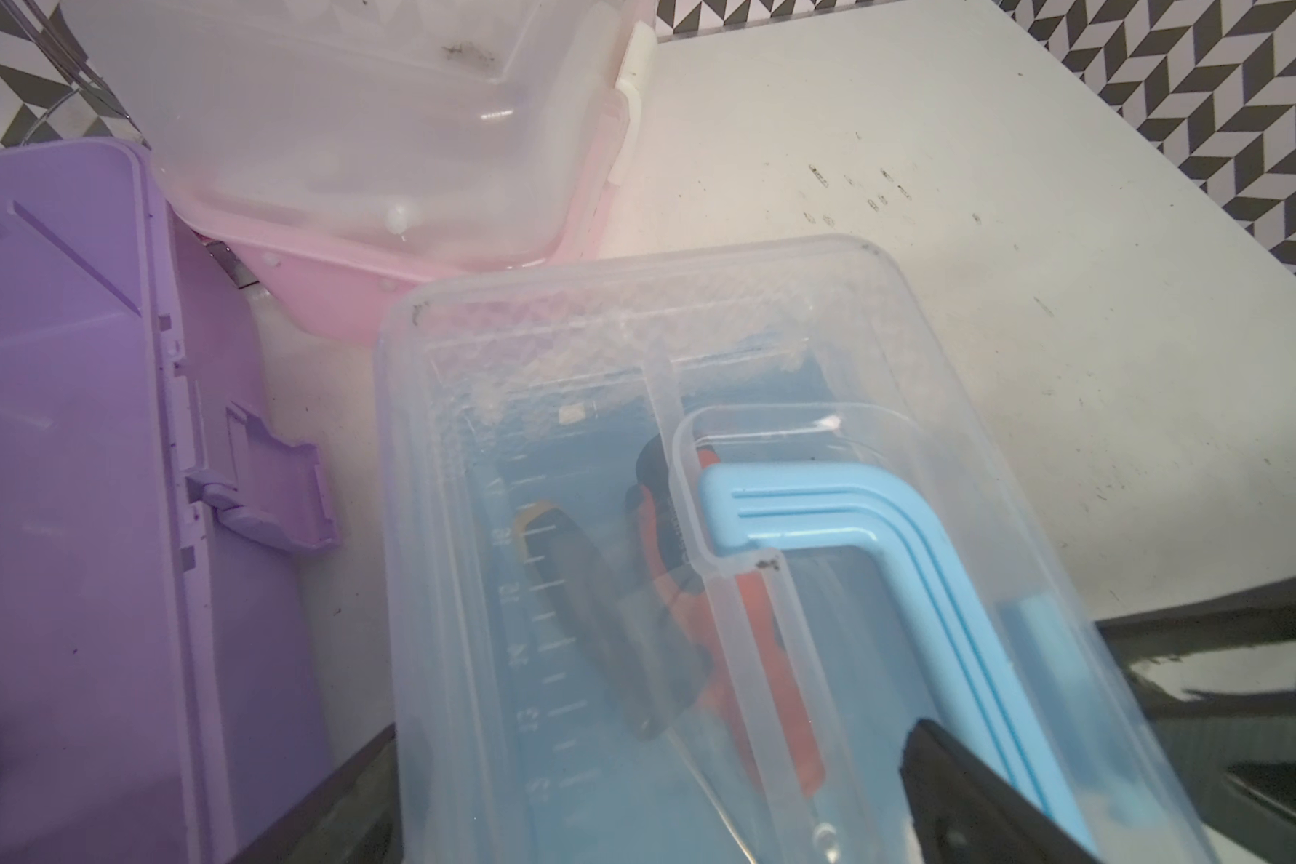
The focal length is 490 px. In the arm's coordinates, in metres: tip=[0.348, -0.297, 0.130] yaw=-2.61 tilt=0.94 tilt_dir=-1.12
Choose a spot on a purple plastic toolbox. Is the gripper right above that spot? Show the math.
Purple plastic toolbox: at (81, 371)
Where the gripper would land: (595, 718)
Gap right in the picture: about -0.251 m
Gap up in the picture: about 0.139 m
Picture right, in the arm's axes = (cos(yaw), sin(yaw)) = (cos(-2.61), sin(-2.61)) = (-0.862, -0.507)
Picture up, in the arm's axes = (-sin(yaw), cos(yaw)) = (0.507, -0.862)
Move = gap right * picture right + gap up * picture up = -0.251 * (-0.862, -0.507) + 0.139 * (0.507, -0.862) = (0.287, 0.007) m
New position = tip + move = (0.348, -0.297) + (0.287, 0.007) = (0.635, -0.290) m
Length of the move = sqrt(0.287^2 + 0.007^2) = 0.287 m
Lined up (within 0.02 m)? 0.287 >= 0.02, so no
